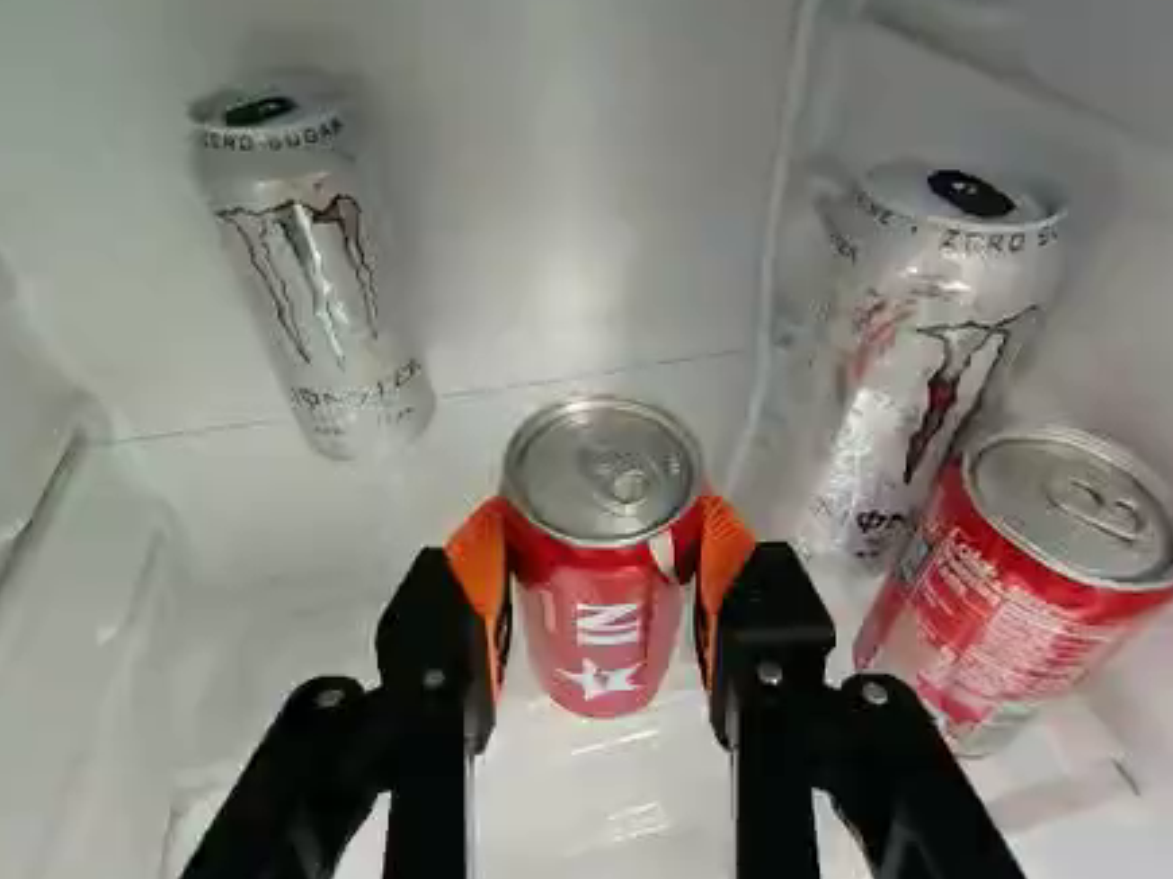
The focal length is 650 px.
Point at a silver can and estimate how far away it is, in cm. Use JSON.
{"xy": [287, 198], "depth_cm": 21.8}
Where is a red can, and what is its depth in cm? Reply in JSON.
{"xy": [1053, 543], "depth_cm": 15.9}
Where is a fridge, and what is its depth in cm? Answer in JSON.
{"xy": [36, 548], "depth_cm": 27.8}
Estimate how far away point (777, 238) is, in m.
0.342
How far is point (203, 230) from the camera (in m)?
0.279
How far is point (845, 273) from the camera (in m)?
0.185
